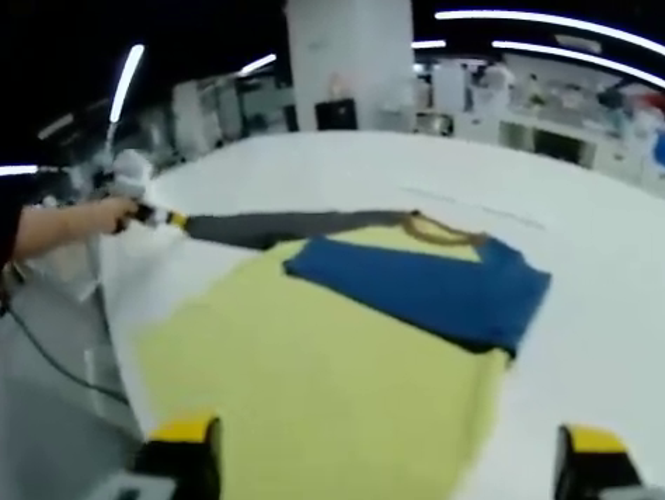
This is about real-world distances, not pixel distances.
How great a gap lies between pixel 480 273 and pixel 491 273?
0.045 ft

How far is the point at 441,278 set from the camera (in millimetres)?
311

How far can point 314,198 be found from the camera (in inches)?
23.53

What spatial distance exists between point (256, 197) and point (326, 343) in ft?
1.622

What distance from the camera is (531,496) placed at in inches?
4.13

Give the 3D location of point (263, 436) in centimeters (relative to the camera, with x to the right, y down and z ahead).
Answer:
(-5.9, 13.8, 19.0)

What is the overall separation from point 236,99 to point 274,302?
633.2cm

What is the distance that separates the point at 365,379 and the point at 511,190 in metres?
0.519

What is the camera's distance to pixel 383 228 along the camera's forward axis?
43.7 centimetres

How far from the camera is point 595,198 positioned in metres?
0.475

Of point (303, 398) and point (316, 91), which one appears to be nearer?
point (303, 398)

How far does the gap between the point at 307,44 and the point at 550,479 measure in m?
3.517

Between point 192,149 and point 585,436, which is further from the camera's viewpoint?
point 192,149

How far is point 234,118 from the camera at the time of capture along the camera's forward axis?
5.513 meters

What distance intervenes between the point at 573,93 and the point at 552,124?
4225 millimetres

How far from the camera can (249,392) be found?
0.749 ft

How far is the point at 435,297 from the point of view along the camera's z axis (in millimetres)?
288

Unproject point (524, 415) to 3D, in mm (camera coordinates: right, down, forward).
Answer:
(139, 121, 159)

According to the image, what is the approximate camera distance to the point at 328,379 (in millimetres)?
228

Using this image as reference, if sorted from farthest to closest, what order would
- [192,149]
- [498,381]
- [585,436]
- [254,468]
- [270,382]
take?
[192,149], [270,382], [498,381], [254,468], [585,436]

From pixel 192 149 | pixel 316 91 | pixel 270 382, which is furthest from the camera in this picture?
pixel 192 149

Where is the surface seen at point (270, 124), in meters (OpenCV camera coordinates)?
(-1.309, -2.513, 5.465)

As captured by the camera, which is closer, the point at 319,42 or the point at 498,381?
the point at 498,381
